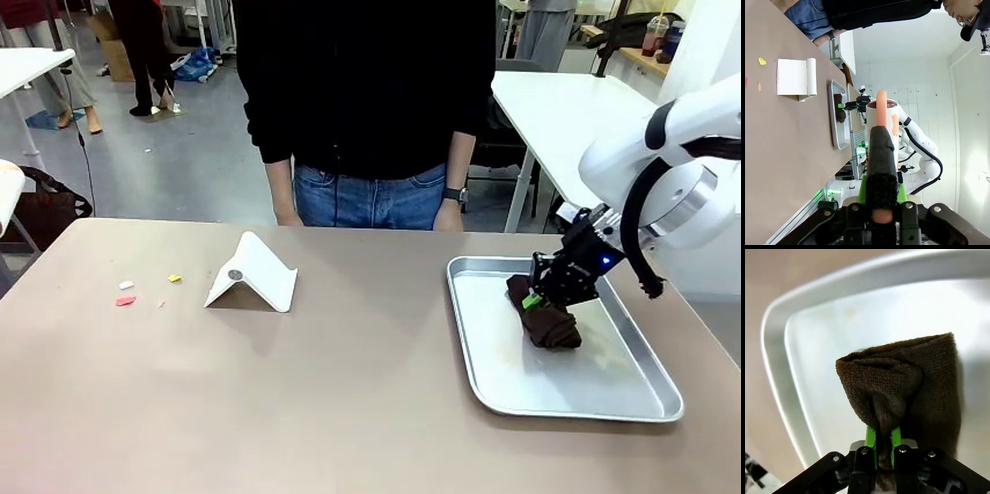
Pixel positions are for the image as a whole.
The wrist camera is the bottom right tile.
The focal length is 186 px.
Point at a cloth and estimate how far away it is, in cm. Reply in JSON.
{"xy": [912, 377], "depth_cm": 11.4}
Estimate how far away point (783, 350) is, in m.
0.197
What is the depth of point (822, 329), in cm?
16.5
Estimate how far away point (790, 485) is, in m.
0.074
